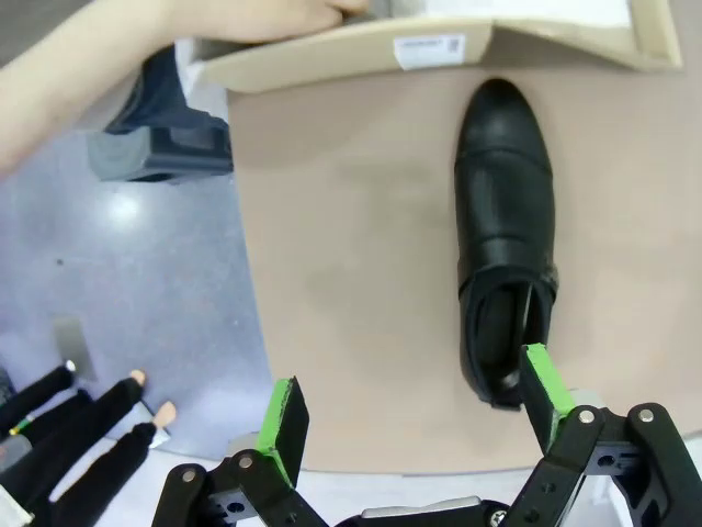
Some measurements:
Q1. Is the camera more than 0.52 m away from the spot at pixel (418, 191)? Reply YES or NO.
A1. NO

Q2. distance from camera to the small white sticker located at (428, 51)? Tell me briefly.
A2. Estimated at 0.258 m.

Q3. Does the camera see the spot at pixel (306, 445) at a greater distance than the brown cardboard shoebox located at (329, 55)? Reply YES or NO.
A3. YES

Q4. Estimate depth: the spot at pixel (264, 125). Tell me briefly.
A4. The spot at pixel (264, 125) sits about 0.362 m away.

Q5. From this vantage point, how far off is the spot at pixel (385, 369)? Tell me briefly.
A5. I'd say 0.405 m.

